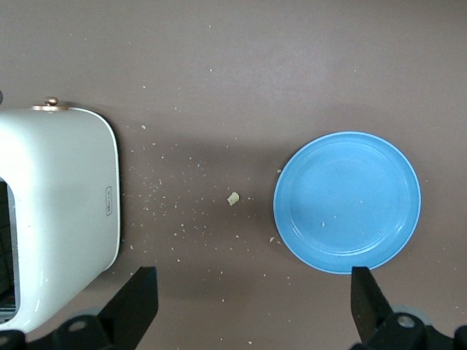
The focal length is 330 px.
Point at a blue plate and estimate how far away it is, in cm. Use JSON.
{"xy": [347, 196], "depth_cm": 46.0}
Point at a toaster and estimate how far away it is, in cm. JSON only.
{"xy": [60, 171], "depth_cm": 32.8}
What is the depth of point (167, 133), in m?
0.454
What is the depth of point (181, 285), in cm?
48.4
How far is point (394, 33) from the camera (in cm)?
43.7
